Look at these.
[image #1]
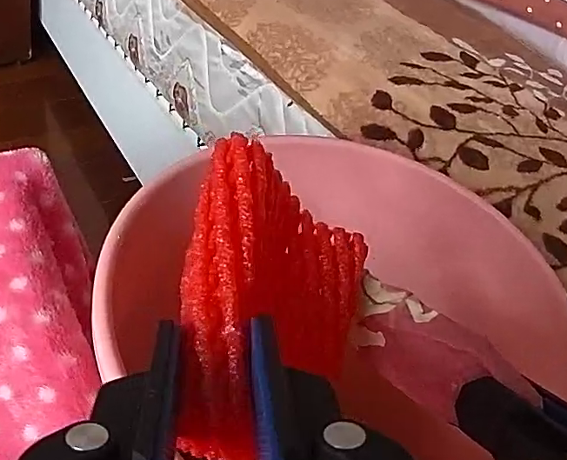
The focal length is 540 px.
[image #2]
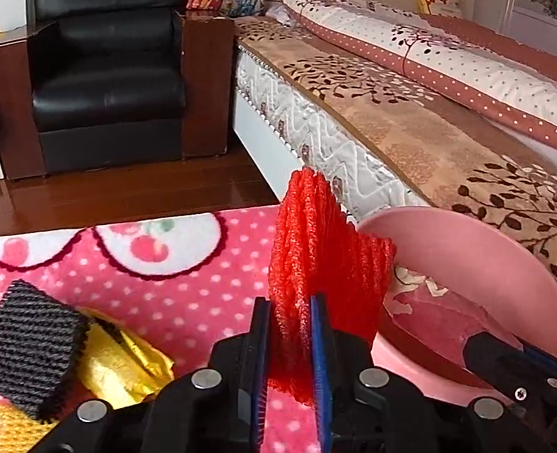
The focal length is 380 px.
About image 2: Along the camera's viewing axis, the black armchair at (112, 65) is 1222 millimeters out.
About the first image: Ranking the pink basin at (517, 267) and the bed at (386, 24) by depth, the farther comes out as the bed.
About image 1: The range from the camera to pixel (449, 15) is 546 millimeters.
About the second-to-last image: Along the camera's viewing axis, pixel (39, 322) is 199 millimeters out.
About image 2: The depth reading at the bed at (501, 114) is 604 millimeters.
